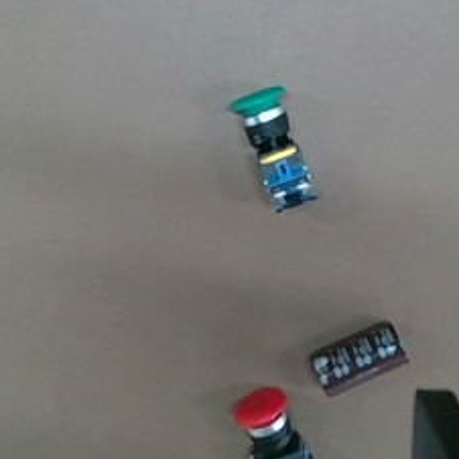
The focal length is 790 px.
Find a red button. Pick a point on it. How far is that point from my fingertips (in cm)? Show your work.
Where the fingertips would meet: at (190, 409), depth ≈ 16.4 cm
Red button: at (263, 405), depth ≈ 53.9 cm
Ahead = object depth − fingertip depth = 53.9 − 16.4 = 37.5 cm
Right of the fingertips ≈ 2.5 cm
Down from the fingertips ≈ 13.4 cm
Total distance = √(ahead² + right² + down²) = √(37.5² + 2.5² + 13.4²) = 39.9 cm
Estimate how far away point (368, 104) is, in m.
0.541
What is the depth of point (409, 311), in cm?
55.5
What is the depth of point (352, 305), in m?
0.555
